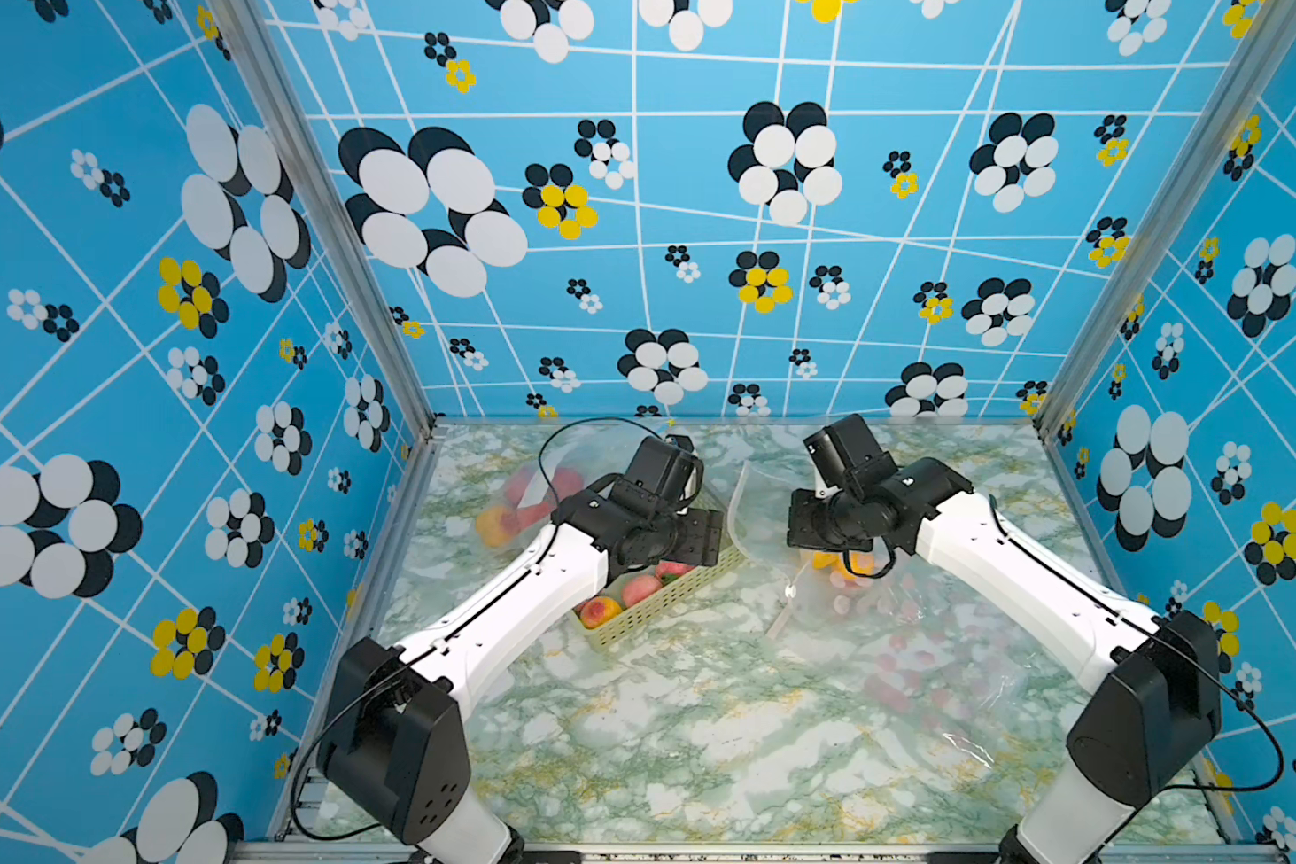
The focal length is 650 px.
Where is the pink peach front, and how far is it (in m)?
(637, 588), 0.941 m
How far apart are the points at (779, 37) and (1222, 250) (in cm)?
65.1
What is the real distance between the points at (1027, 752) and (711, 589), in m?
0.47
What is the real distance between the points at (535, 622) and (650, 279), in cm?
68.5
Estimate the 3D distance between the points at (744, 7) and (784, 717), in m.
0.89
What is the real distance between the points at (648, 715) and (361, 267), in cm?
79.3
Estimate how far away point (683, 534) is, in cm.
74.5
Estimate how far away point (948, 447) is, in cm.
119.1
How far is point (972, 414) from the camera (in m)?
1.25
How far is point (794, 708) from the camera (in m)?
0.89
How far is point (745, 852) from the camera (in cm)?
78.9
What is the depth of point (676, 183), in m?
0.93
